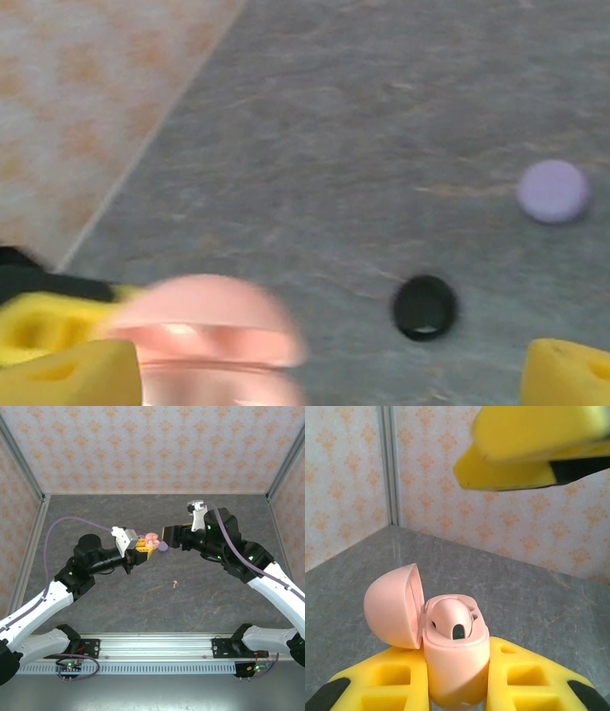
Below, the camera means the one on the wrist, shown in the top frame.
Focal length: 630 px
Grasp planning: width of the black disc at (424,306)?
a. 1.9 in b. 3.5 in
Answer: a
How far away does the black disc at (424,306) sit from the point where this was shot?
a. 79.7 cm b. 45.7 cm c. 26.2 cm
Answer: b
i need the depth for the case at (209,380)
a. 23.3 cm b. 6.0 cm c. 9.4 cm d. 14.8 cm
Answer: d
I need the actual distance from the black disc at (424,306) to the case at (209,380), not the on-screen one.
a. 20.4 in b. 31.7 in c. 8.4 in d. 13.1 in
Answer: d
